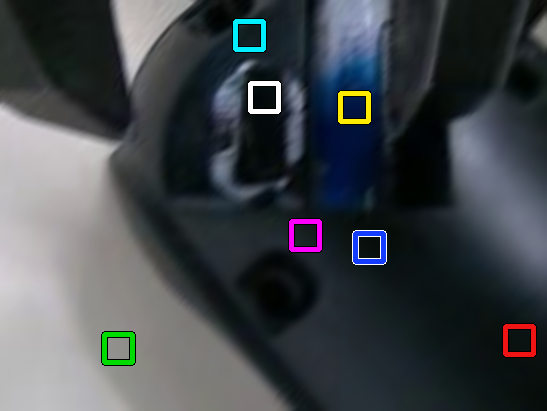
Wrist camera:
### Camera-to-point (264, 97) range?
11.4cm.

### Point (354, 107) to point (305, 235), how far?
2.1cm.

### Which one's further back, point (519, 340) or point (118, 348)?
Point (118, 348).

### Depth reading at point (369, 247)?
10.1cm.

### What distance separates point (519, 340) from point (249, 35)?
5.5cm.

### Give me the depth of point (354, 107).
11.1cm.

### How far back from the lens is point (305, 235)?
10.2cm.

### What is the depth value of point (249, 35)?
11.6cm.

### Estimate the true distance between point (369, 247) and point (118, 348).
4.8cm.

